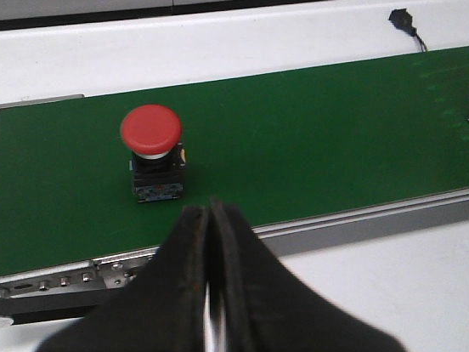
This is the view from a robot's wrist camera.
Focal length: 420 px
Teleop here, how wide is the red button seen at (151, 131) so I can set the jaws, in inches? 1.4
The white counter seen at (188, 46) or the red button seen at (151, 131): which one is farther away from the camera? white counter
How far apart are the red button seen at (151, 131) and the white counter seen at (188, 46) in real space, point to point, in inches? 10.7
